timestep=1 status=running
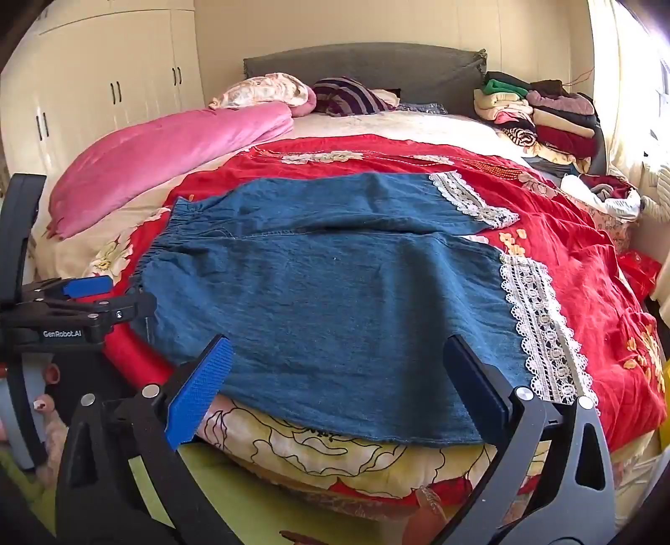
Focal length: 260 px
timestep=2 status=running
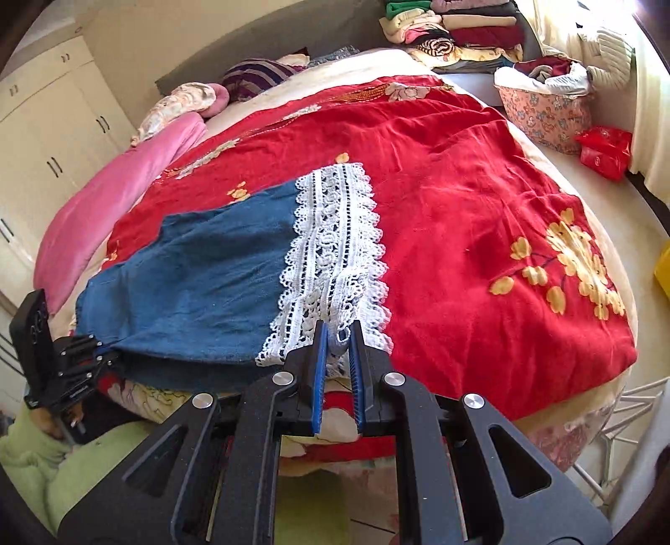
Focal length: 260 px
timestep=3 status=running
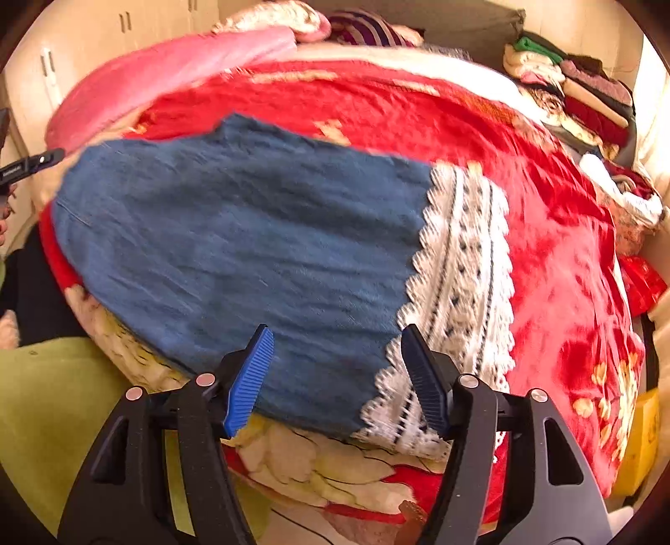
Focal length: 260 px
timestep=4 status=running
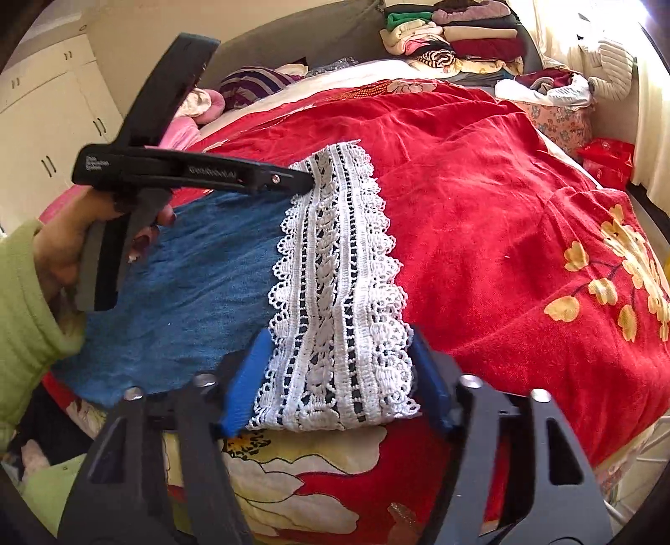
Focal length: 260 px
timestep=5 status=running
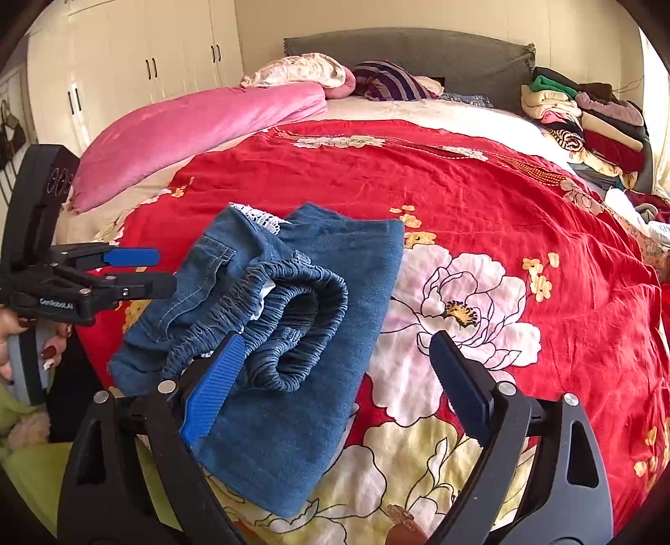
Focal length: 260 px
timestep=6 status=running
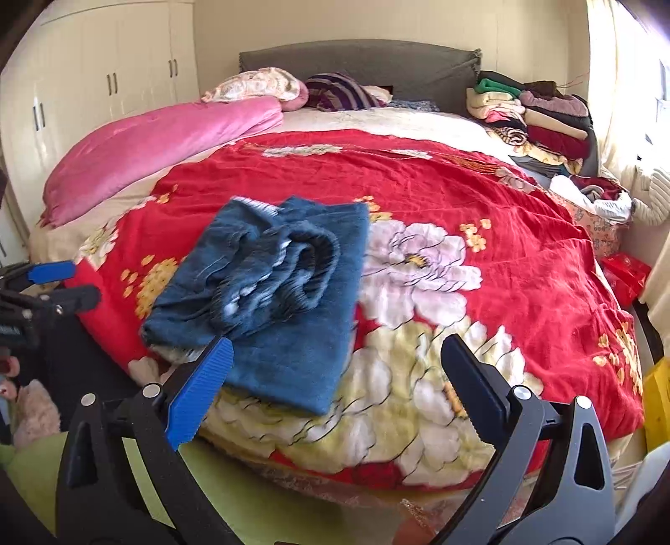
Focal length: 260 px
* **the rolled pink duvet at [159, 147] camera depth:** 64.3 centimeters.
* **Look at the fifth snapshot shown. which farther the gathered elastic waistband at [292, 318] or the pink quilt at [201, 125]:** The pink quilt.
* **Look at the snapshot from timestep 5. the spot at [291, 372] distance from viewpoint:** 13.2 centimeters.
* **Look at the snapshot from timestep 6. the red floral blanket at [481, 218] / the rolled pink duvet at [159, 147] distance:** 91.2 centimeters.
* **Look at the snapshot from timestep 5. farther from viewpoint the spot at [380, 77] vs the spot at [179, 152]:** The spot at [380, 77].
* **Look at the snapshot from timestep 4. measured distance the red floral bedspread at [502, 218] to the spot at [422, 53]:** 154.9 centimeters.
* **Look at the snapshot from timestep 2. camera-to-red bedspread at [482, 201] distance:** 20.4 centimeters.
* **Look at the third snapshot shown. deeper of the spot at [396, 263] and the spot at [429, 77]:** The spot at [429, 77].
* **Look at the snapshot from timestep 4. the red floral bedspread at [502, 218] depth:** 13.5 centimeters.
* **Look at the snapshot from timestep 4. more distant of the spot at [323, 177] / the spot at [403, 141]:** The spot at [403, 141].
